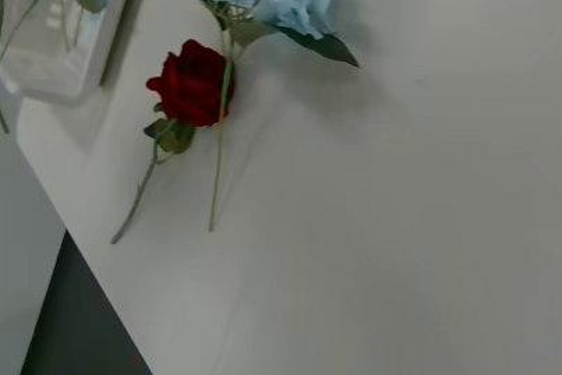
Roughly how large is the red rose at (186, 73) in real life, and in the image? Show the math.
True size ≈ 7.7 cm
Edges: (181, 120), (190, 41)
Size in the image = √((190 − 181)² + (120 − 41)²) = 80 px
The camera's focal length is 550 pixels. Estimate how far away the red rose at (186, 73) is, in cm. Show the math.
Distance = focal length × true size ÷ size in the image = 550 × 7.7 ÷ 80 = 52.9 cm
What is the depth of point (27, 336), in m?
2.874
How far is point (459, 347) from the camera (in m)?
0.326
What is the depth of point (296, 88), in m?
0.477
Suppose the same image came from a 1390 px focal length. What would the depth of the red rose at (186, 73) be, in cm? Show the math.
Distance = focal length × true size ÷ size in the image = 1390 × 7.7 ÷ 80 = 133.8 cm
